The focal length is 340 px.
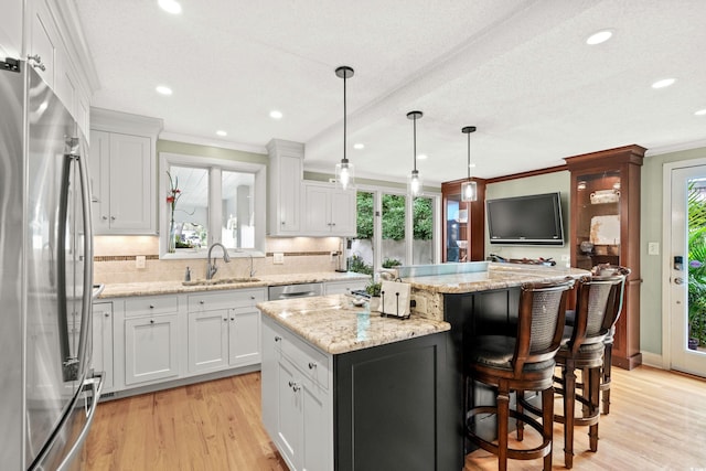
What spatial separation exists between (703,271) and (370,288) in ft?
12.7

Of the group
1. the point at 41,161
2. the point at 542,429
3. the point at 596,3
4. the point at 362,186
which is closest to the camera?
the point at 41,161

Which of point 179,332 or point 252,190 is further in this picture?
point 252,190

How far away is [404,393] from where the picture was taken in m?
1.73

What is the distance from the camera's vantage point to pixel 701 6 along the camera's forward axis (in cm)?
150

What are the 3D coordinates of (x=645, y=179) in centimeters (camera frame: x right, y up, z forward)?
(341, 66, 393)

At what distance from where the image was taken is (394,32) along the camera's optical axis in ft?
6.31

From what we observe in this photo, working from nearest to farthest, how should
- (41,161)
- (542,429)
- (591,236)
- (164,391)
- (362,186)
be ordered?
(41,161) < (542,429) < (164,391) < (591,236) < (362,186)

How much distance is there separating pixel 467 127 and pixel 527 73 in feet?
3.33

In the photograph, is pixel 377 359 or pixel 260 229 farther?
pixel 260 229

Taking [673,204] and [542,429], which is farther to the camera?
[673,204]

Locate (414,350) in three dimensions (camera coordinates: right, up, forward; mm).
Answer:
(321, -601, 1764)

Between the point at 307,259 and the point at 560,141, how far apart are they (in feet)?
10.9

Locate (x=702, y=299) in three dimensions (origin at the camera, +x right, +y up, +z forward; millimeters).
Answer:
(3760, -689, 3627)

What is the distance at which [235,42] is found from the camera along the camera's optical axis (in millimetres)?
2021

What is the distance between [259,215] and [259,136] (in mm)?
1031

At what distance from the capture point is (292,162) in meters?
4.16

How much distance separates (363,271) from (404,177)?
66.8 inches

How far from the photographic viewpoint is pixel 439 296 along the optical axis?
1.95 m

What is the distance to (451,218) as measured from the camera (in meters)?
6.15

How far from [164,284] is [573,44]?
3892 millimetres

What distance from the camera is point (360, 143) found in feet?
12.0

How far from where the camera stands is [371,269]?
17.7 feet
